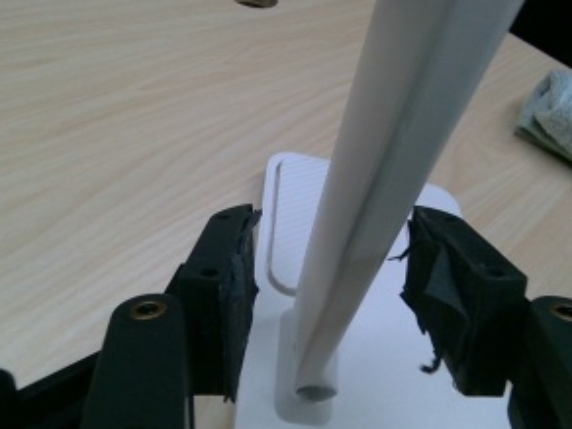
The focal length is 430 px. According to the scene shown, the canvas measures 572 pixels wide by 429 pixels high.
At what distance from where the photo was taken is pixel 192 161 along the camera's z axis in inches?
10.09

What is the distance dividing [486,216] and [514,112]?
0.152m

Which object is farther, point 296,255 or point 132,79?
point 132,79

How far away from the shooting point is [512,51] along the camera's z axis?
46.1 centimetres

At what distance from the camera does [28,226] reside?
0.207m

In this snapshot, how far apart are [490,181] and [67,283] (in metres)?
0.276

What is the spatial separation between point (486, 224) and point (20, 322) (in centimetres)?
26.2

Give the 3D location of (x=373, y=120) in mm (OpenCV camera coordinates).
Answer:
(14, -15, 67)

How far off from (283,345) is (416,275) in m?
0.093

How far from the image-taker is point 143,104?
281 mm

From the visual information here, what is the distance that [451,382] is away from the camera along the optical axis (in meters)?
0.179

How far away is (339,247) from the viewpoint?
81 millimetres

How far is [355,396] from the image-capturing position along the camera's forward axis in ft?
0.557

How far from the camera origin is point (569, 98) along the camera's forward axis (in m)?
0.305

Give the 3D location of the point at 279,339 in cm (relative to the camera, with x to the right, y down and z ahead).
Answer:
(-0.3, 5.4, 18.1)

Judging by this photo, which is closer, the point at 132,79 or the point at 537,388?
the point at 537,388

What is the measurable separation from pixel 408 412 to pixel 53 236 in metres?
0.180

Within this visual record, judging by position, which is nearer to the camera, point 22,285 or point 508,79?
point 22,285

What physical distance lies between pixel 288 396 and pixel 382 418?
0.039 meters

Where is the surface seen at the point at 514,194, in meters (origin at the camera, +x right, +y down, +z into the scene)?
(0.163, -0.014, 0.297)

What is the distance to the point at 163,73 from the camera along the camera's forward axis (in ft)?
1.006

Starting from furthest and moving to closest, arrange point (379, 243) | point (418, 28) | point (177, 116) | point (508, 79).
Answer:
point (508, 79) → point (177, 116) → point (379, 243) → point (418, 28)

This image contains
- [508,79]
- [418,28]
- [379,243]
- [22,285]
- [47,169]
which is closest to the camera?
[418,28]
